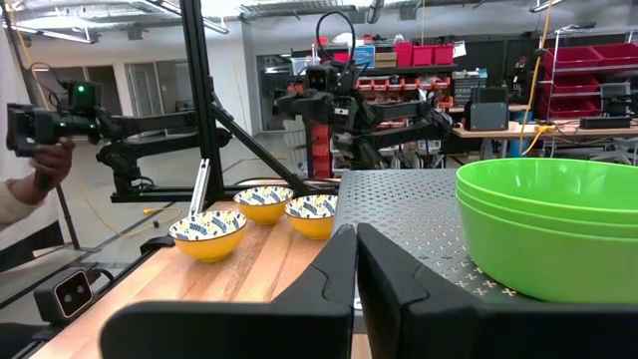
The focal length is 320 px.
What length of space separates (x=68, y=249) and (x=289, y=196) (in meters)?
2.768

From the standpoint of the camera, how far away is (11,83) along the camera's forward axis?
194.6 centimetres

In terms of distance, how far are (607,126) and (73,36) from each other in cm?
611.7

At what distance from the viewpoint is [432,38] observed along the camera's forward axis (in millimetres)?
4407

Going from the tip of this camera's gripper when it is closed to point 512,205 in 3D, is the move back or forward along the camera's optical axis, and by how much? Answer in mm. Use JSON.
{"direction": "forward", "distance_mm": 55}

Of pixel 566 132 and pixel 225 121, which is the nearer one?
pixel 225 121

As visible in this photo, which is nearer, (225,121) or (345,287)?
(345,287)

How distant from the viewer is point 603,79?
12.610 ft

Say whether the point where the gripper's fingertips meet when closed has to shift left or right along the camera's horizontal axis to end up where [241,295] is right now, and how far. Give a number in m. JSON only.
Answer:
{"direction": "left", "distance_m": 0.115}

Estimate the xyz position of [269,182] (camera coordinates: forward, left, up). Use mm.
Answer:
(866, 136, -5)

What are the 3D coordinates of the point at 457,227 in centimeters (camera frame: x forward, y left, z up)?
(28.3, -12.0, -4.1)

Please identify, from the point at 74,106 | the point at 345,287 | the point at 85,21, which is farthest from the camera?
the point at 85,21

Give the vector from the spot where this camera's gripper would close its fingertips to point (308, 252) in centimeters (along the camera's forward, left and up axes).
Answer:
(42.4, 3.0, -10.0)

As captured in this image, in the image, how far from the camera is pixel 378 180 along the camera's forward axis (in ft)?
1.451

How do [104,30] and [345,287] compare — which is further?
[104,30]

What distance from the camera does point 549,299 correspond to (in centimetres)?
17.0

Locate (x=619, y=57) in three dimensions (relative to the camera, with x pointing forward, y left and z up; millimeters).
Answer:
(3780, -3531, 1461)

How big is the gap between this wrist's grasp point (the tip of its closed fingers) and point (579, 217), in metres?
0.115

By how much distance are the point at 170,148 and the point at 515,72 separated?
15.011 ft

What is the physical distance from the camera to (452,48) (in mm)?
2321

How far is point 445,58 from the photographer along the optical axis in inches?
92.19

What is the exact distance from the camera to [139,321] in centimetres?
3.4

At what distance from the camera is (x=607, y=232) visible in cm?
14.4

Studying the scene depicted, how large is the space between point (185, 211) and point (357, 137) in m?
0.452

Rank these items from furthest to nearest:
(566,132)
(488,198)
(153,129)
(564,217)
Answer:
(566,132) → (153,129) → (488,198) → (564,217)

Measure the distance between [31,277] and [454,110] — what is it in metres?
3.334

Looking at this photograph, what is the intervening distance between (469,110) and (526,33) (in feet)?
9.120
